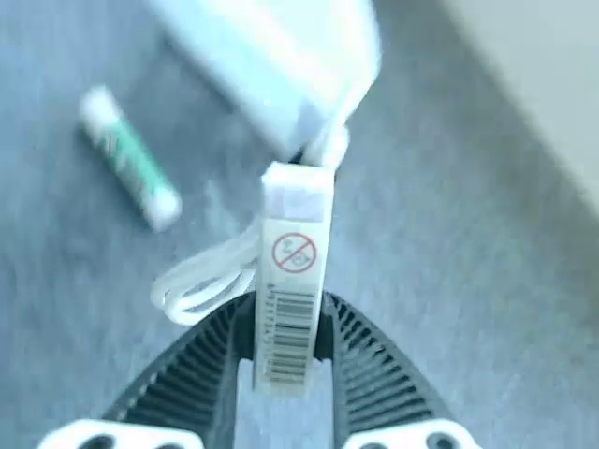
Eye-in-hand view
Measured from the camera, the point at (x=530, y=306) is 0.34 m away.
The point at (x=240, y=129) and the point at (x=69, y=191) sit about 0.11 m from each other.
Between the point at (x=240, y=129) and the paper tag @ (x=291, y=263), the one that lies farther from the camera is the point at (x=240, y=129).
The camera depth at the point at (x=373, y=238) is 0.31 m.
As the crow flies, the point at (x=373, y=238) to the paper tag @ (x=291, y=263) is 0.21 m.
